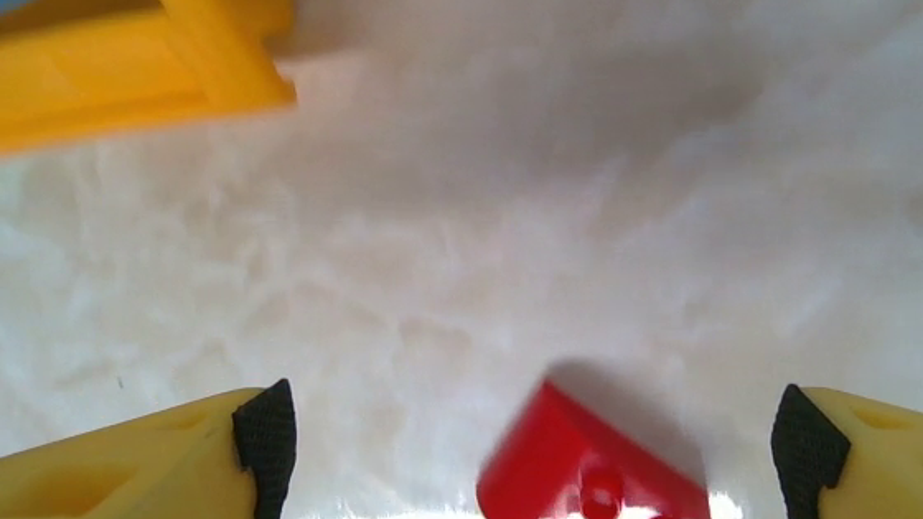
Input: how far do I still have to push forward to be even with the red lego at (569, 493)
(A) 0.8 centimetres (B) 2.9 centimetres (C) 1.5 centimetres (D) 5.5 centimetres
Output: (B)
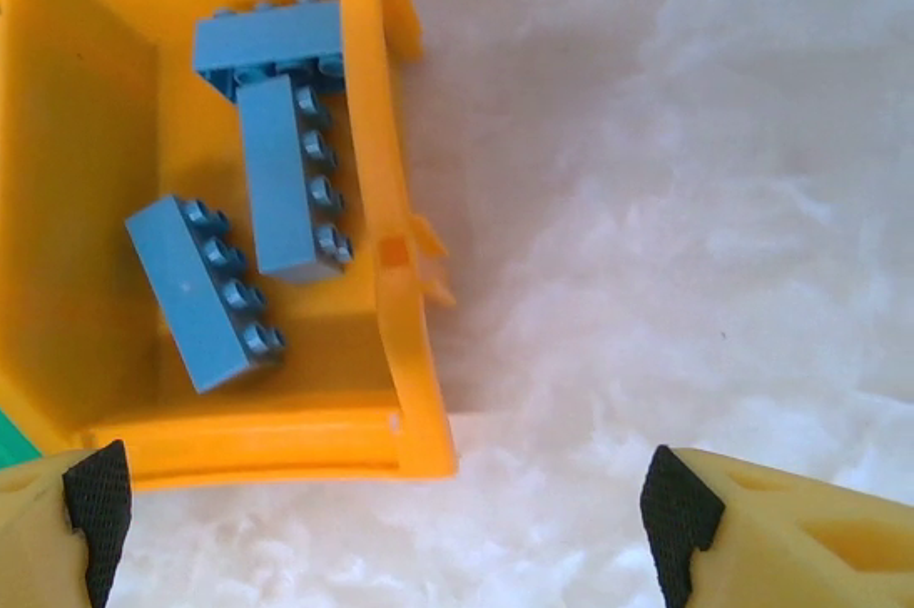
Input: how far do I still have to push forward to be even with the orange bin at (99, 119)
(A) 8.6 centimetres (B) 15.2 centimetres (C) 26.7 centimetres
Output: (B)
